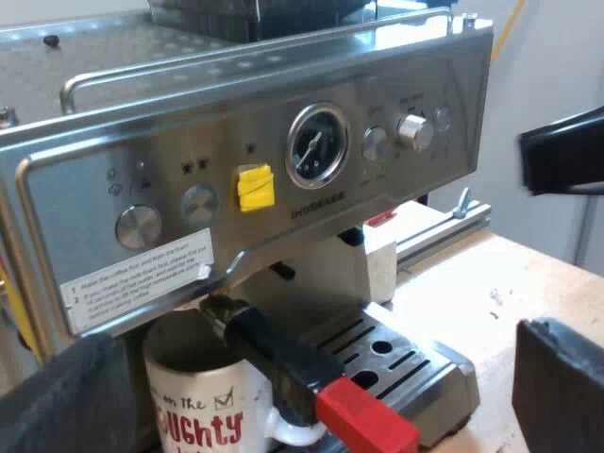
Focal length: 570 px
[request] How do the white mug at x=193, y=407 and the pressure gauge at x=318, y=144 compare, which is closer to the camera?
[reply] the pressure gauge
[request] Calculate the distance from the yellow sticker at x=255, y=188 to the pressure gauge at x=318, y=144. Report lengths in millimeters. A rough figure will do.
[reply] 48 mm
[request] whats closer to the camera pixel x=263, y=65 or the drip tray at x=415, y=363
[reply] pixel x=263, y=65
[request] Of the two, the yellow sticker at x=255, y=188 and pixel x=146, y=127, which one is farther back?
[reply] the yellow sticker at x=255, y=188
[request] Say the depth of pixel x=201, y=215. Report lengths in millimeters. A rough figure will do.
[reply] 258 mm
